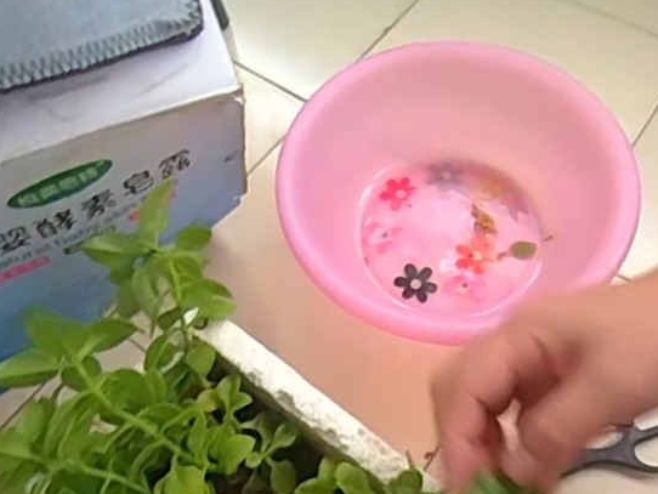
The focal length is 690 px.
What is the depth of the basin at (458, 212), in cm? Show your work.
Edge pixels: (274, 193), (641, 193)
Actual size ≈ 32.7 cm
Apparent size = 641 − 274 = 367 px
Distance from the camera = focal length × actual size / apparent size = 690 × 32.7 / 367 = 61.5 cm
